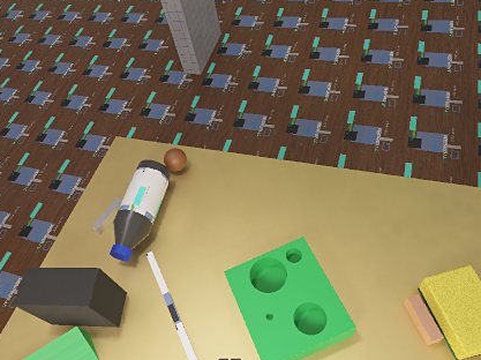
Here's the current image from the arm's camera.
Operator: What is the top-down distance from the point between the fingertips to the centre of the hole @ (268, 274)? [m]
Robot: approx. 0.17 m
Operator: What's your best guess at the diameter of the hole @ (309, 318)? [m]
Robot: approx. 0.04 m
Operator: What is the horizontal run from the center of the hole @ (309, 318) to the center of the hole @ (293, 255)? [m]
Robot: approx. 0.08 m
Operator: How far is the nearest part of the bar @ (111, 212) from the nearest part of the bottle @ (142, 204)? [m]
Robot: approx. 0.02 m
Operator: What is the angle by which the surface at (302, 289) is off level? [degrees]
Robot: approx. 0°
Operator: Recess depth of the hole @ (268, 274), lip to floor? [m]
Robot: approx. 0.03 m
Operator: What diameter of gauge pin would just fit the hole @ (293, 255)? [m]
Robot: approx. 0.02 m
